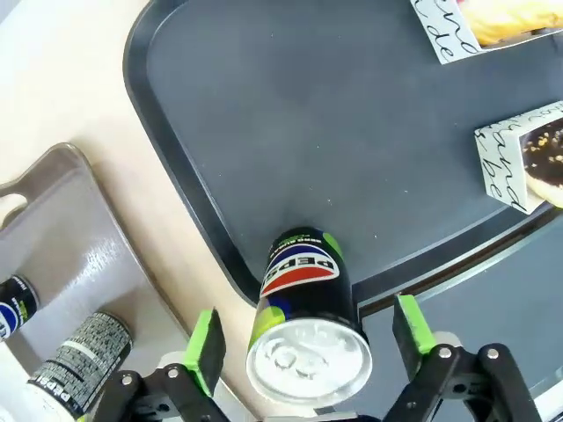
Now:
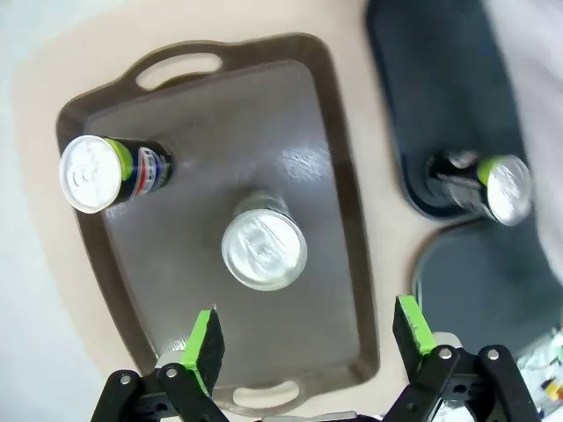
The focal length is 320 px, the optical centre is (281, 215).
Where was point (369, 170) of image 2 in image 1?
[196, 275]
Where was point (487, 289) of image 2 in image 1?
hidden
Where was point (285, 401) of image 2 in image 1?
out of view
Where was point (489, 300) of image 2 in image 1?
hidden
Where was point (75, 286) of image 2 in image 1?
hidden
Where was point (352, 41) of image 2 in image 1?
[124, 115]
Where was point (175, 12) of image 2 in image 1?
out of view
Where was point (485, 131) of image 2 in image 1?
[372, 169]
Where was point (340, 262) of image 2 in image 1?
hidden
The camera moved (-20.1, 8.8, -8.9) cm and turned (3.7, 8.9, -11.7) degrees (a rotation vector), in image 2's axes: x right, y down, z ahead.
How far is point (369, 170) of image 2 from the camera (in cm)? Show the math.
Match in image 1: (196, 275)
Lens distortion: small
Without the rotation = (196, 275) rotated by (-3.7, -8.9, 11.7) degrees = (125, 276)
Shift in x = 125 - 369 = -244 px
Pixels from centre = 125 - 281 = -156 px
Depth = (focal length · move right - pixels from centre · move ahead) / shift = (320 · (-20.1) - (-156) · (-8.9)) / (-244) = (-6432 - 1388.4) / (-244) = -7820.4 / (-244) = 32.1 cm
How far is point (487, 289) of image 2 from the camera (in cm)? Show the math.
Match in image 1: hidden, so can't triangulate
Depth by eye ≈ 35.1 cm
